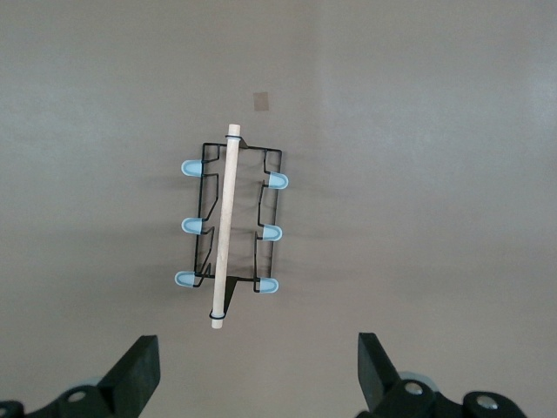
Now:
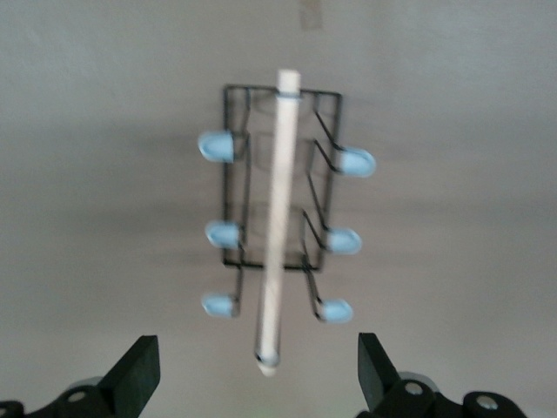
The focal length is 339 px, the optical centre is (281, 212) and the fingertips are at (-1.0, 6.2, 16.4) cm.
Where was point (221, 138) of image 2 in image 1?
[195, 163]
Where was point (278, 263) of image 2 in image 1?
[225, 238]
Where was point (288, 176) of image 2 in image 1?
[232, 183]
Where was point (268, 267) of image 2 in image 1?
[218, 242]
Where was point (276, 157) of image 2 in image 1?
[225, 172]
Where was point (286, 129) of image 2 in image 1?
[231, 155]
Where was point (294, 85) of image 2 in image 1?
[236, 131]
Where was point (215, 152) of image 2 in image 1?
[191, 171]
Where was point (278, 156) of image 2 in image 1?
[226, 171]
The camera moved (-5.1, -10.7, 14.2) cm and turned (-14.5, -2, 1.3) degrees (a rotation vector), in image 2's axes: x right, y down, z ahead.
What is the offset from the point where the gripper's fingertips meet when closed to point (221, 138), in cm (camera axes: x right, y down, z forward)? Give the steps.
Match in image 1: (195, 163)
Lens distortion: small
Without the rotation = (195, 163) rotated by (14.5, 2, -1.3) degrees = (200, 73)
Parallax in y = 73 - 138 = -65 px
Pixels from centre = 73 - 212 = -139 px
Depth = (focal length * move down - pixels from centre * move ahead) / parallax = (339 * (-10.7) - (-139) * 14.2) / (-65) = (-3627.3 - (-1973.8)) / (-65) = -1653.5 / (-65) = 25.4 cm
Right of the camera = (x - centre x) * depth / focal length = (221 - 281) * 25.4 / 339 = -4.5 cm
Down from the camera = (y - centre y) * depth / focal length = (138 - 212) * 25.4 / 339 = -5.5 cm
Offset = (right, down, depth) - fingertips = (-4.5, -5.5, 25.4) - (-1.0, 6.2, 16.4) = (-3.5, -11.7, 9.0) cm
Between the fingers? no
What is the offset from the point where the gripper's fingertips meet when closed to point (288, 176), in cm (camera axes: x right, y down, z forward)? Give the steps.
Match in image 1: (232, 183)
Lens distortion: small
Without the rotation = (232, 183) rotated by (14.5, 2, -1.3) degrees = (240, 94)
Parallax in y = 94 - 176 = -82 px
Pixels from centre = 94 - 212 = -118 px
Depth = (focal length * move down - pixels from centre * move ahead) / parallax = (339 * (-10.7) - (-118) * 14.2) / (-82) = (-3627.3 - (-1675.6)) / (-82) = -1951.7 / (-82) = 23.8 cm
Right of the camera = (x - centre x) * depth / focal length = (288 - 281) * 23.8 / 339 = 0.5 cm
Down from the camera = (y - centre y) * depth / focal length = (176 - 212) * 23.8 / 339 = -2.5 cm
Offset = (right, down, depth) - fingertips = (0.5, -2.5, 23.8) - (-1.0, 6.2, 16.4) = (1.5, -8.7, 7.4) cm
Between the fingers? no
